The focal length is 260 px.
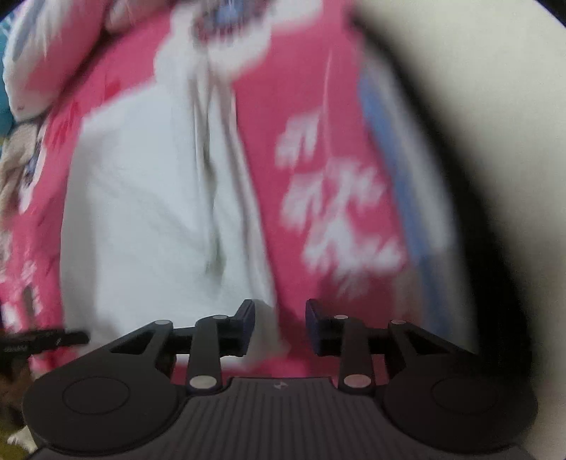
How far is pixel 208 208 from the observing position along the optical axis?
187mm

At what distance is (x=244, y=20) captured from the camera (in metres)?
0.228

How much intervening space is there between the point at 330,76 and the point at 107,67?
1.349 ft

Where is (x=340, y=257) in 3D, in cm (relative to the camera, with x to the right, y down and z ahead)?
(4.0, 0.9, 17.8)

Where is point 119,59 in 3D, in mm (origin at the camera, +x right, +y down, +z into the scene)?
(-274, -315, 304)

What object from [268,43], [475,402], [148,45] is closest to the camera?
[475,402]

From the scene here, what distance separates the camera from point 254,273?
18.5cm

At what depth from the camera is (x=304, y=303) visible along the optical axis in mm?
185

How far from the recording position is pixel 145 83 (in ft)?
0.894

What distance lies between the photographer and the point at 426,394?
0.049m

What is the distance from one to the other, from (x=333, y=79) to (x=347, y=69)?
0.017 meters

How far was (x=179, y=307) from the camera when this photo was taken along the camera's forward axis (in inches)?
7.83

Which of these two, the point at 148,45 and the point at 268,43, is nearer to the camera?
the point at 268,43

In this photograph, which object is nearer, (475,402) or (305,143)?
(475,402)

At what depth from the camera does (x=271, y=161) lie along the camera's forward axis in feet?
0.659

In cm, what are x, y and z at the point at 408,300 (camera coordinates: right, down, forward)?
(8.6, 3.8, 16.3)

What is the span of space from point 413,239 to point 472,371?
0.392 feet

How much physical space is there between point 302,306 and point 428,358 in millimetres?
127

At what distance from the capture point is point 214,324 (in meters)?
0.089

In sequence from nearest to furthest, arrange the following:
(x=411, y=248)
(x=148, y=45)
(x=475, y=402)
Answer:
(x=475, y=402) → (x=411, y=248) → (x=148, y=45)

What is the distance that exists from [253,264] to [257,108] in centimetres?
13.5

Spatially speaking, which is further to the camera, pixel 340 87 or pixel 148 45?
pixel 148 45

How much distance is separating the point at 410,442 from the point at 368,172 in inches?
6.70
